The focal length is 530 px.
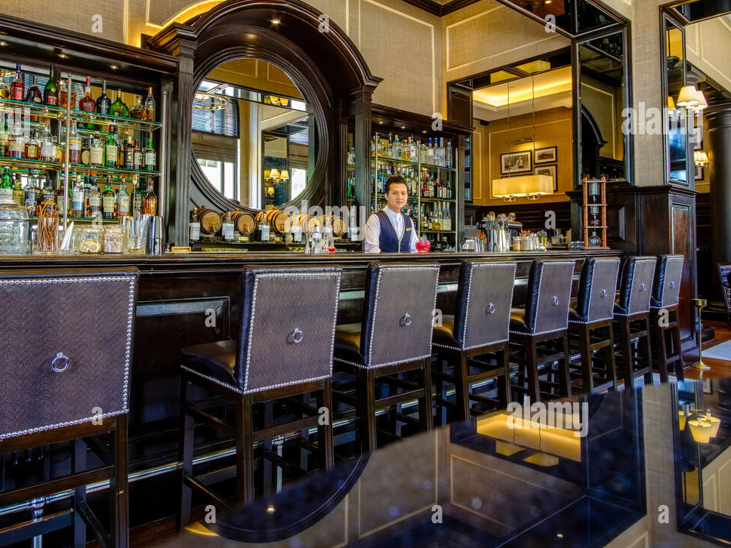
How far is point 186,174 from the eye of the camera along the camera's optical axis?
382 cm

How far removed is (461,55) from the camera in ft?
21.8

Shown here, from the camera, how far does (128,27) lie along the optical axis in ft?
13.0

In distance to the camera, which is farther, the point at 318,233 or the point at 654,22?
the point at 654,22

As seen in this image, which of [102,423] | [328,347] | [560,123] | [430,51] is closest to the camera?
[102,423]

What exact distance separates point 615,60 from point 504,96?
4.32 metres

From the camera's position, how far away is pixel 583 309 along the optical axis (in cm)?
332

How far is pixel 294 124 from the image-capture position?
511cm

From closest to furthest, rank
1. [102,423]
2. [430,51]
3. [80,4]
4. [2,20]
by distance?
1. [102,423]
2. [2,20]
3. [80,4]
4. [430,51]

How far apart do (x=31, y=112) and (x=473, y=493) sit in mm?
3876

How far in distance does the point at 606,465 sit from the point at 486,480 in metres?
0.18

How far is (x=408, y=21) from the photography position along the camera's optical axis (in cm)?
628

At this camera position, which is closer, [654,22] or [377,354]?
[377,354]

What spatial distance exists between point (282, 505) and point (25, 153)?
3.68m

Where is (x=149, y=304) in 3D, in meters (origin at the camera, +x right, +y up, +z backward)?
(-0.89, -0.13, -2.13)

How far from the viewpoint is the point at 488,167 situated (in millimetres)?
11115

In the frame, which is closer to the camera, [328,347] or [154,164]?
[328,347]

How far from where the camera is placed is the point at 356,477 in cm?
64

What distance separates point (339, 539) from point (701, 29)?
8.89m

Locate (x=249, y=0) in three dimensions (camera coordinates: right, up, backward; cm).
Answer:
(-92, 216, -406)

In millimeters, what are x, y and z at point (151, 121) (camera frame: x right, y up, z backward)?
(-1598, 1134, -3810)

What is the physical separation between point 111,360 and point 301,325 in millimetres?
616

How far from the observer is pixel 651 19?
5319 millimetres
